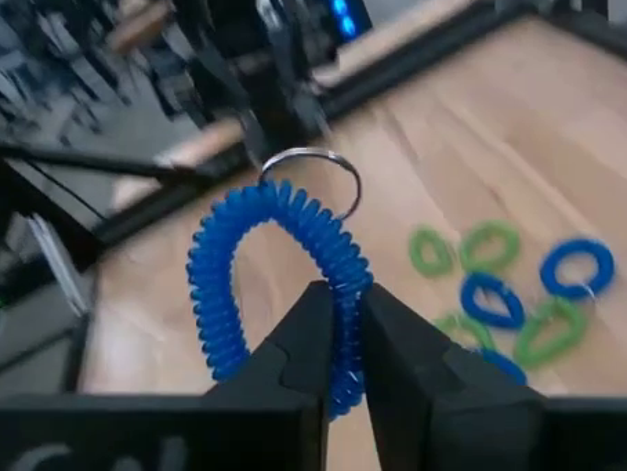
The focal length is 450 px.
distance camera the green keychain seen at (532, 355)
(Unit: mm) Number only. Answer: 324
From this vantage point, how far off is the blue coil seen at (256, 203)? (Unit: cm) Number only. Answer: 10.5
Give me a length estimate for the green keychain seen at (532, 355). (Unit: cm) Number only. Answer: 6.2
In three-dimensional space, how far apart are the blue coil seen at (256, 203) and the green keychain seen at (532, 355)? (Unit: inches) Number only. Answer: 11.7
